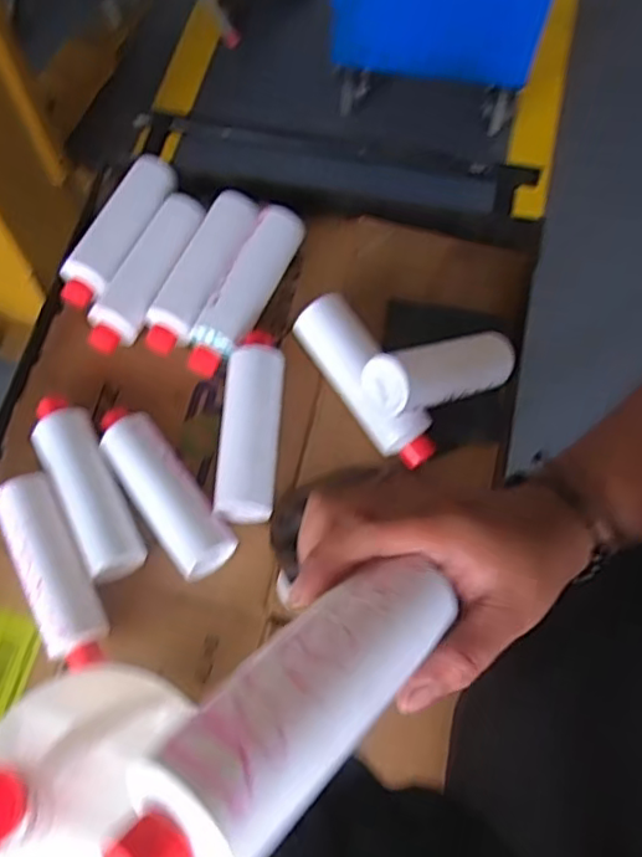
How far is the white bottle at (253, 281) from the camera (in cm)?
67.4
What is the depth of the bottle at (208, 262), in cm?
67.9
